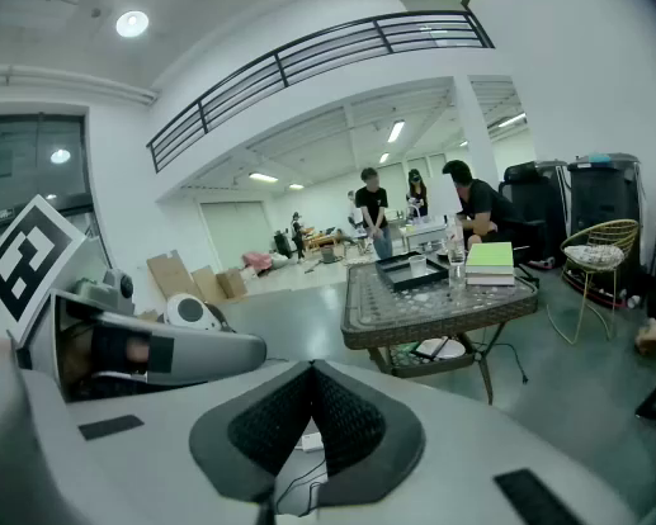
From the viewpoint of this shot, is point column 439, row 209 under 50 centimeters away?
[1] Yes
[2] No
2
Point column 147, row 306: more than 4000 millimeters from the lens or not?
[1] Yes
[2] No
2
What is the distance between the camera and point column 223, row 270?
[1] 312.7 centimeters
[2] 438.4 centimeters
2
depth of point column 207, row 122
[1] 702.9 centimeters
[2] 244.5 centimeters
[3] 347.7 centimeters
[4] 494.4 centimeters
2
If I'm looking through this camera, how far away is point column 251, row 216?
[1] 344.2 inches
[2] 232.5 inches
2
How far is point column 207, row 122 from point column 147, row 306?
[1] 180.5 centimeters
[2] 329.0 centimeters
2
